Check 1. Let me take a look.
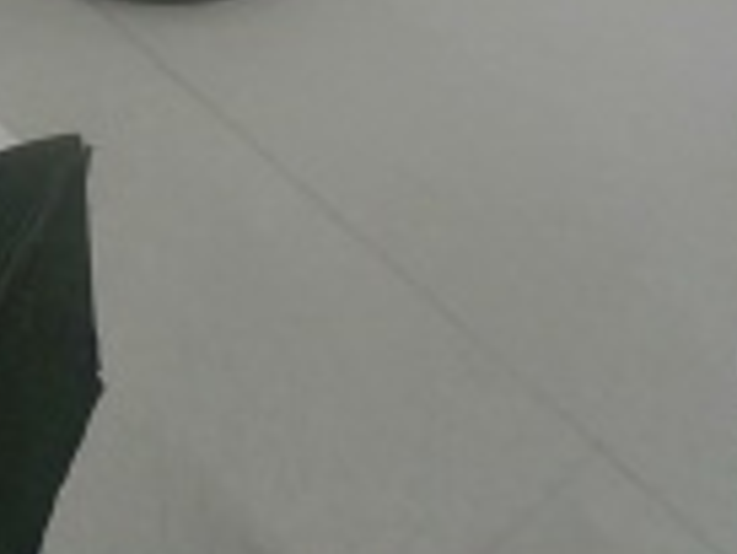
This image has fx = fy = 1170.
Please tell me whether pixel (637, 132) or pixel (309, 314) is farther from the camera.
Pixel (637, 132), I'd say.
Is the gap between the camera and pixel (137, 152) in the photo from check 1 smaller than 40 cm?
Yes.
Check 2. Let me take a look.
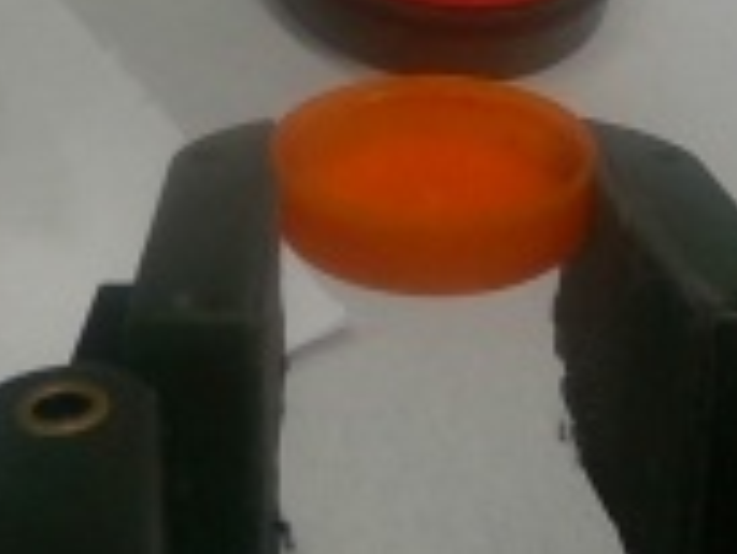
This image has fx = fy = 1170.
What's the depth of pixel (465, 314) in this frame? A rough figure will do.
Its depth is about 18 cm.
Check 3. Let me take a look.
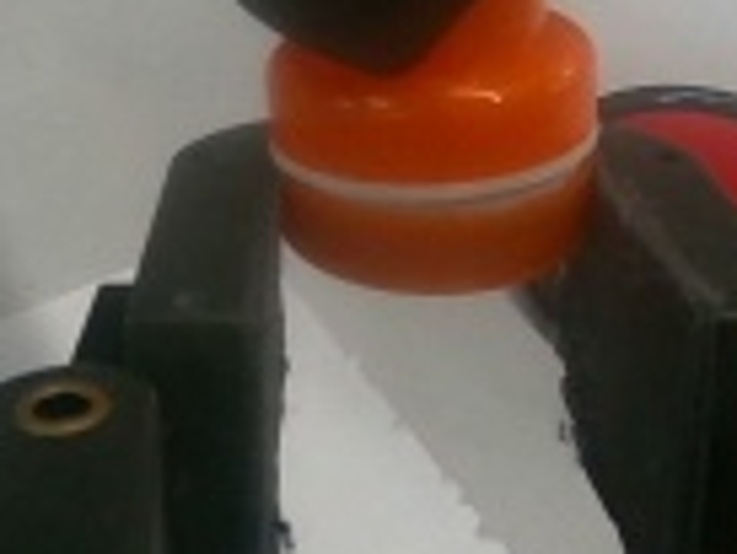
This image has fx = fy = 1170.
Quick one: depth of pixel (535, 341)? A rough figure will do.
Estimated at 20 cm.
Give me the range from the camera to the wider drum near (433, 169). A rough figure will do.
Its depth is about 8 cm.
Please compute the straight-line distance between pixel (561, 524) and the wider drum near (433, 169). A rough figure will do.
They're about 11 cm apart.
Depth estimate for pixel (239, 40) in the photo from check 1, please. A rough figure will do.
The depth is 24 cm.
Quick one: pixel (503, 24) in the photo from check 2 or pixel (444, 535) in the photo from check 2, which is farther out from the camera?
Pixel (503, 24) in the photo from check 2, by depth.
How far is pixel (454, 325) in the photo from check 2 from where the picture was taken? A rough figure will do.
I'd estimate 18 cm.
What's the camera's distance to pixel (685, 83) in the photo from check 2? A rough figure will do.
Close to 22 cm.
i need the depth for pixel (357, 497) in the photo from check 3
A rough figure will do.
Roughly 18 cm from the viewpoint.
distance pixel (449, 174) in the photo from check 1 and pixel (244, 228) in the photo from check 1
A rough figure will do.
I get 4 cm.
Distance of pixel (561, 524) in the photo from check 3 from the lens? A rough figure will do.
Approximately 18 cm.
